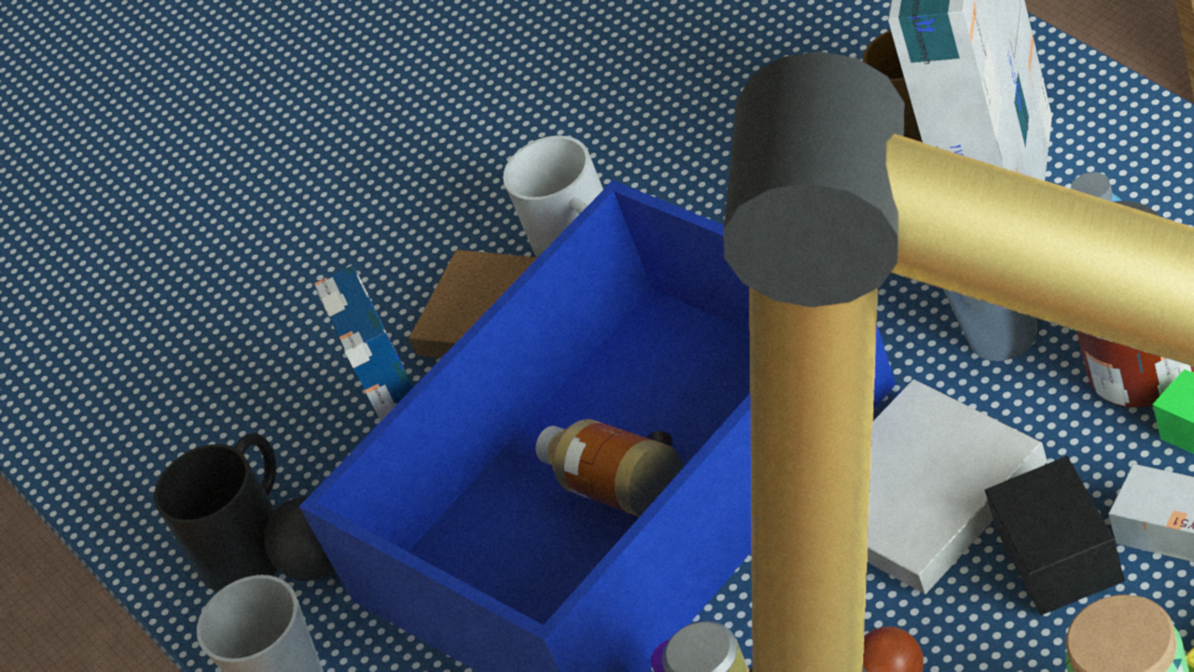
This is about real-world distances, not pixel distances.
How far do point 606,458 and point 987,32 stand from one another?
43.1 cm

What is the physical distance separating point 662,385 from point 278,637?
37.1cm

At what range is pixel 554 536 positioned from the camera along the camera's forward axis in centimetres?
225.7

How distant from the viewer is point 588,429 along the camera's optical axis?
87.57 inches

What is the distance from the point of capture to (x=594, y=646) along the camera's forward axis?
6.830ft

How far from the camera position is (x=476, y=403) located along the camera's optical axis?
229.1 cm

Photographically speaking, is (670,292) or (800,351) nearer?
(800,351)

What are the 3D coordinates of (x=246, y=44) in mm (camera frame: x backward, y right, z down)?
(-2804, -340, -283)

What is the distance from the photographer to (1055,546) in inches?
80.75

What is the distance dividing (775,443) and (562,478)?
0.693 meters

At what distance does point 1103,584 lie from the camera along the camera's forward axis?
6.795ft

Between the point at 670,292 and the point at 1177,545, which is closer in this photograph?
the point at 1177,545

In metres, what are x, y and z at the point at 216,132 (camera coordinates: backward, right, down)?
(-2.725, -0.359, -0.192)

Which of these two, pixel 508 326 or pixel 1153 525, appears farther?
pixel 508 326

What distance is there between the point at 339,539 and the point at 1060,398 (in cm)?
56.1

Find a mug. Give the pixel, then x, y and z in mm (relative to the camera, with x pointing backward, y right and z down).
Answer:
[220,510], at (-2253, -294, 136)

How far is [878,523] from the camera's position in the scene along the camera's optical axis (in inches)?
84.48

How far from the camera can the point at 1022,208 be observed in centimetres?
140.7
